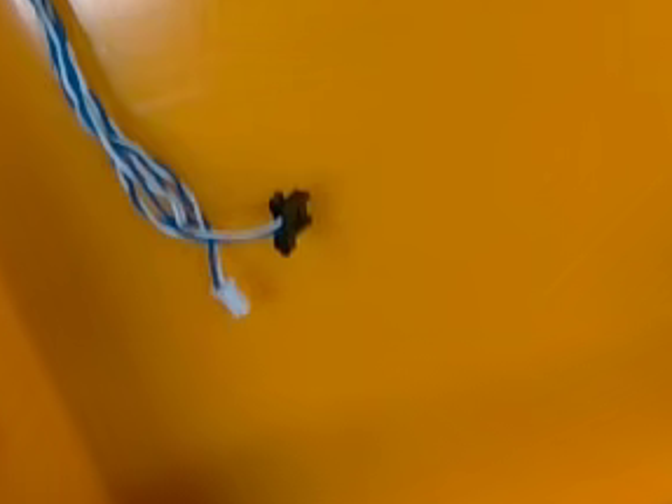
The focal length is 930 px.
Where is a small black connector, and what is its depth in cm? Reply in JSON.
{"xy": [293, 214], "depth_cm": 20.4}
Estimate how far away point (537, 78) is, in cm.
19.8
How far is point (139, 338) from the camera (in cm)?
21.9
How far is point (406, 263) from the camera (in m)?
0.211
